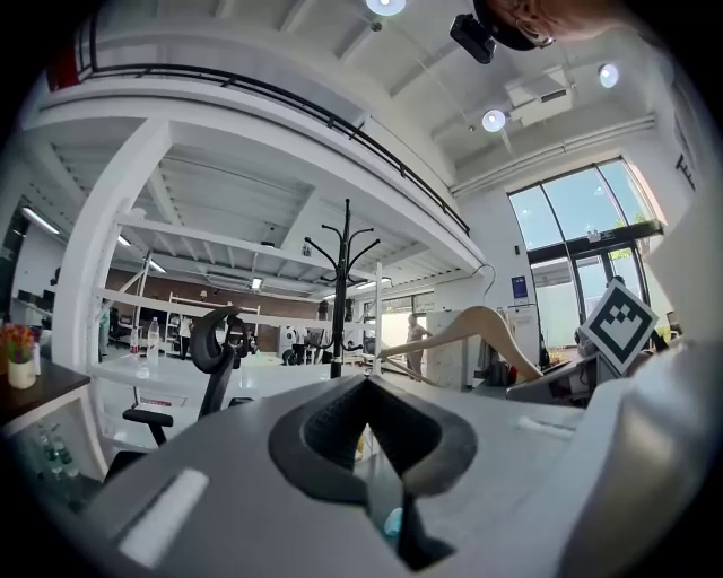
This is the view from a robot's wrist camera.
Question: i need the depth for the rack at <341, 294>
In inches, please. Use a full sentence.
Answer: The distance from the camera to the rack at <341, 294> is 29.9 in.

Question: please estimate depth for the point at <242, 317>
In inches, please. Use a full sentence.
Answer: From the viewpoint of this photo, the point at <242, 317> is 30.8 in away.

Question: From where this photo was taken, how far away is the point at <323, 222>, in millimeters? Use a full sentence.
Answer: From the lens, the point at <323, 222> is about 2333 mm away.

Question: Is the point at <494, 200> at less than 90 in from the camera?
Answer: No.

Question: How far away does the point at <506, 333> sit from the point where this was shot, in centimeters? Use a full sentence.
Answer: The distance between the lens and the point at <506, 333> is 19.4 cm.

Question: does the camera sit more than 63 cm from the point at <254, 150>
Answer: Yes.

